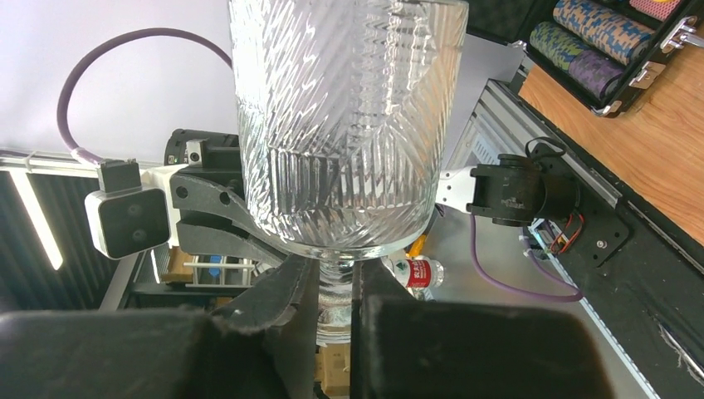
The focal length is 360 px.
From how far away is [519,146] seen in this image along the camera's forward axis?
1.980ft

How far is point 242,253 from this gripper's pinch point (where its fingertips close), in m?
0.085

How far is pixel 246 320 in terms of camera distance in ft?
0.208

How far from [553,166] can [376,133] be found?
1.691 feet

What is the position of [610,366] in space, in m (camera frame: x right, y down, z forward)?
(0.314, 0.202, 0.422)

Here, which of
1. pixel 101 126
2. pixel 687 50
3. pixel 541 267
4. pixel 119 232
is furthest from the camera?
pixel 101 126

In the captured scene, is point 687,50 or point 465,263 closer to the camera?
point 687,50

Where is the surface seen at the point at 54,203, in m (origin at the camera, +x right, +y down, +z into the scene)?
(-2.526, 0.050, 3.027)

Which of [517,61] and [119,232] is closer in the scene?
[119,232]

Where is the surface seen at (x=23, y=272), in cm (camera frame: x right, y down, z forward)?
(-254.5, 58.5, 276.3)

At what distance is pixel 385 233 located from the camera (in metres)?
0.105

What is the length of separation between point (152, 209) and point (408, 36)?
0.719 ft

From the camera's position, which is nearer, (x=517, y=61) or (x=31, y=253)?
(x=517, y=61)

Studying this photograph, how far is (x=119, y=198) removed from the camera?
222mm

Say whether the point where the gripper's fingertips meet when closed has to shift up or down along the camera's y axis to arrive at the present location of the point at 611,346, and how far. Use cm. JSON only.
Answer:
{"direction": "down", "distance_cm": 16.0}

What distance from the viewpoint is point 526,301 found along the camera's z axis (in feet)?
1.834

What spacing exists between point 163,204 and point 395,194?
0.200 m

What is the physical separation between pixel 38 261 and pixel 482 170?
3714 millimetres

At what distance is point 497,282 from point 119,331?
2.172 feet

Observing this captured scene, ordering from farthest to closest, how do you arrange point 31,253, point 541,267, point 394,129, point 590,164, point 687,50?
point 31,253, point 541,267, point 590,164, point 687,50, point 394,129

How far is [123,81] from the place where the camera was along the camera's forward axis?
62.5 centimetres

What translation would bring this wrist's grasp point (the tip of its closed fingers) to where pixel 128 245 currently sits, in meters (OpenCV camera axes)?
(-0.138, 0.013, 0.082)

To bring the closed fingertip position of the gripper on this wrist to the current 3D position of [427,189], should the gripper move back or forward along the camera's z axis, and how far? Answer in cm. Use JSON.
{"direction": "back", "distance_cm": 4.0}

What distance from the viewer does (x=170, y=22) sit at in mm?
570

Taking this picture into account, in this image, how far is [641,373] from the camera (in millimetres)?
389

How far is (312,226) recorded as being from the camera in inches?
3.98

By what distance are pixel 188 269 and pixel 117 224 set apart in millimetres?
4393
